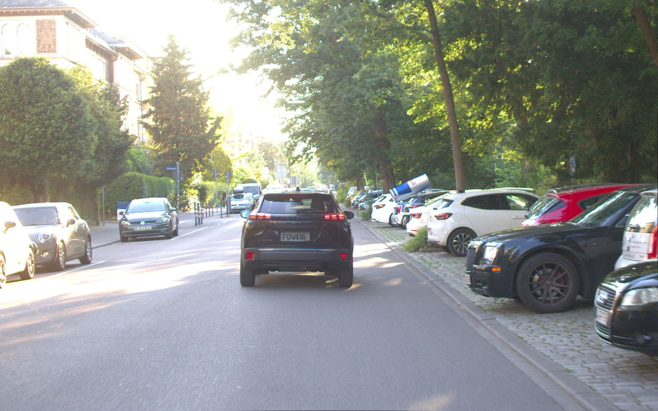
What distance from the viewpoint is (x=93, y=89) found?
171ft

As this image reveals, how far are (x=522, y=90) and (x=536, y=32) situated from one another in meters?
1.52

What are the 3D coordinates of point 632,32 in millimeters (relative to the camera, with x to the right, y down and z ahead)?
(6463, -3542, 24824)

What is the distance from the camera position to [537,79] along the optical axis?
2893 centimetres

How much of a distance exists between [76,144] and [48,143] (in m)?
1.02

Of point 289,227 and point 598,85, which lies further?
point 598,85

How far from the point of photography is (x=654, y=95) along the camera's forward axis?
31100 millimetres

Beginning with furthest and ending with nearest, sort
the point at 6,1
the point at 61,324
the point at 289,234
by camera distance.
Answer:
the point at 6,1 → the point at 289,234 → the point at 61,324

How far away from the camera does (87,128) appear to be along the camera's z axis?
42.9 m

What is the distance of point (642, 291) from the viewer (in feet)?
29.5

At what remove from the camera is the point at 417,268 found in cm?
2233

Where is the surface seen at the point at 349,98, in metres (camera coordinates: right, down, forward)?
(1.13, -5.15, 59.12)

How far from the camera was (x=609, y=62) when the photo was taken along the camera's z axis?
2781 cm

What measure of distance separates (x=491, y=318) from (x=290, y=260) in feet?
14.6

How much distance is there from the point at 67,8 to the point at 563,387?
70.2 m

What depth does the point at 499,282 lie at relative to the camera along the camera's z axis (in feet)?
45.2

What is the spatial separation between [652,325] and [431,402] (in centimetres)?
189

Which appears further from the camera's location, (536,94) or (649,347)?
(536,94)

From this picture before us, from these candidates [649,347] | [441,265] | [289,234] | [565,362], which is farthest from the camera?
[441,265]

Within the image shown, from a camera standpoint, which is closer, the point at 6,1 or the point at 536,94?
the point at 536,94

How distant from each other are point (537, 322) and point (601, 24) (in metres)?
17.4

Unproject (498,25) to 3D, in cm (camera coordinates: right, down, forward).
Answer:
(419, -425, 2863)

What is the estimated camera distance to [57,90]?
42612mm
